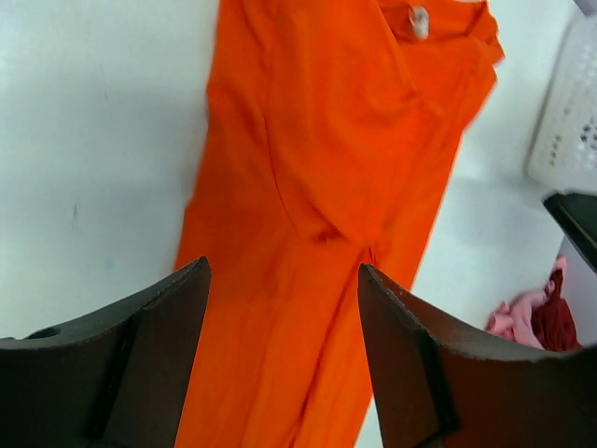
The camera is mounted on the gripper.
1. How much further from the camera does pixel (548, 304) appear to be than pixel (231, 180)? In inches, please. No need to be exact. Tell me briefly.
By about 14 inches.
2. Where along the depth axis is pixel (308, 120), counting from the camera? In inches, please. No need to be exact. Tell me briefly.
Maybe 10 inches.
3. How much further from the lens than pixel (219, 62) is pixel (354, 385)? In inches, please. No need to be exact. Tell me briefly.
6 inches, approximately.
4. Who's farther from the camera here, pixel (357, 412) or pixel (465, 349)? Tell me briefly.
Pixel (357, 412) lies farther out.
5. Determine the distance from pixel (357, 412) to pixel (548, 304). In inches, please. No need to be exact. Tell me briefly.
They're about 16 inches apart.
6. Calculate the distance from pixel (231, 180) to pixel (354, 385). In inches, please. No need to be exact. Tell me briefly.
Just about 10 inches.
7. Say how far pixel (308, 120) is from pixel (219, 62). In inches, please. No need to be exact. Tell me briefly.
About 3 inches.
